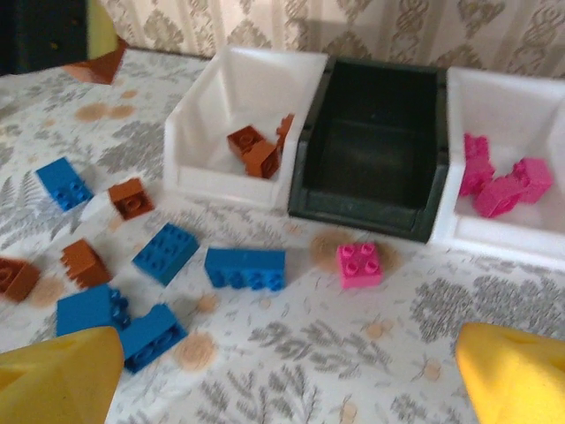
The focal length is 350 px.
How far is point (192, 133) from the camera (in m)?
0.34
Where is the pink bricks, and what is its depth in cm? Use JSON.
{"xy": [499, 190], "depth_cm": 30.4}
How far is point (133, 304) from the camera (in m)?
0.29
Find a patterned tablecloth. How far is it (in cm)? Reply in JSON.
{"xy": [291, 353], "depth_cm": 26.0}
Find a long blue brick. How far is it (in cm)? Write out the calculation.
Pixel: (247, 268)
Edges: (205, 268), (285, 270)
Span in pixels = √((285 − 205)² + (270 − 268)²) = 80 px
Actual span ≈ 6.3 cm
Depth = focal length × actual span ÷ span in pixels = 350 × 6.3 ÷ 80 = 27.6 cm
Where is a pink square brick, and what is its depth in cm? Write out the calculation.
Pixel: (359, 263)
Edges: (357, 243), (362, 287)
Span in pixels = √((362 − 357)² + (287 − 243)²) = 44 px
Actual span ≈ 3.6 cm
Depth = focal length × actual span ÷ span in pixels = 350 × 3.6 ÷ 44 = 28.6 cm
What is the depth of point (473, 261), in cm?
30.1
